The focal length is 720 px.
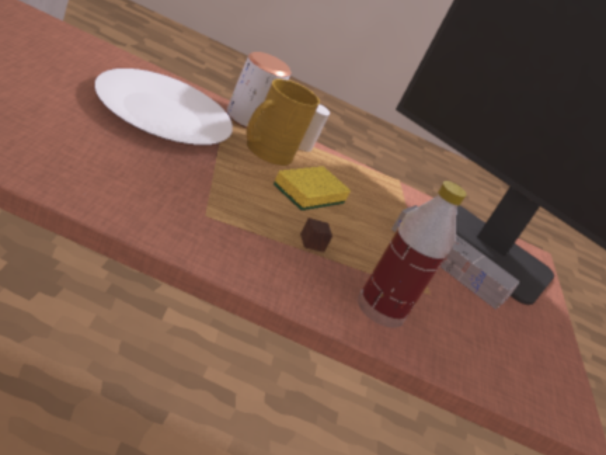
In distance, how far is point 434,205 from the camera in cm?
82.6

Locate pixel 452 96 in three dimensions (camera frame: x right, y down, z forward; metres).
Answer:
(0.240, -0.210, 1.145)

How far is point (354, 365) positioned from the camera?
83.9 cm

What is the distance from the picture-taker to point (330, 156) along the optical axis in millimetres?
1236

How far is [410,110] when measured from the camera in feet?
3.90

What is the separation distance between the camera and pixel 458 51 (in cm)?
112.3

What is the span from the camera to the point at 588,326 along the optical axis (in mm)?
2681

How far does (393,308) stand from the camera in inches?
34.31

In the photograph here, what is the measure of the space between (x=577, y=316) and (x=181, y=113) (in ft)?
6.80

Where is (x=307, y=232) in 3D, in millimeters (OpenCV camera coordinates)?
(7, 6, 955)

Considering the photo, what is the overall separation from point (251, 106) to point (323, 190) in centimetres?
20.9

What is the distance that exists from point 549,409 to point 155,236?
527 millimetres

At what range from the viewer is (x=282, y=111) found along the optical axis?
107.7 cm

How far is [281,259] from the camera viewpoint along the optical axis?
0.91 meters

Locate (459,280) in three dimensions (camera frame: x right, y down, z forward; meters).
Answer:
(0.232, 0.078, 1.059)
